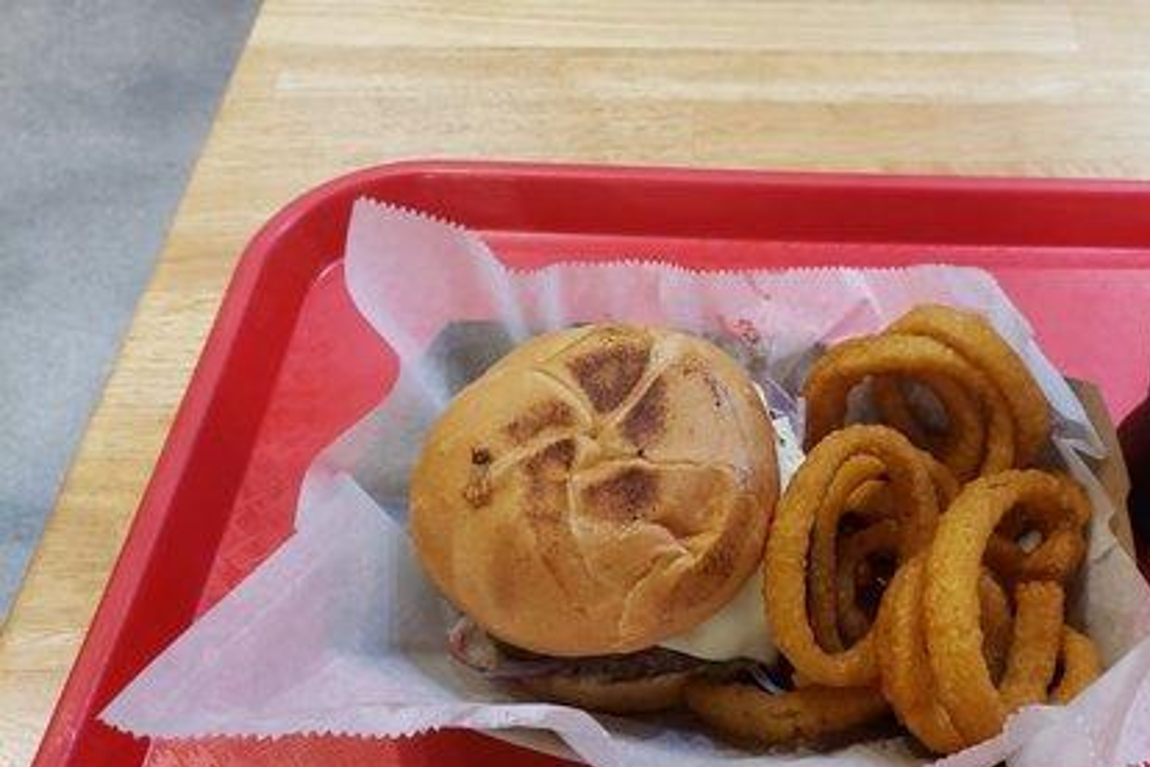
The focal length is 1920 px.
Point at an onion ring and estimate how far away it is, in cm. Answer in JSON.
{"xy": [962, 601], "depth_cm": 54.3}
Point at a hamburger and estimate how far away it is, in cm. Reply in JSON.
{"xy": [601, 515], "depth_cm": 54.7}
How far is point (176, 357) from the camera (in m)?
0.696
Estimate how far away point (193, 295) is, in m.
0.718
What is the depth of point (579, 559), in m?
0.543
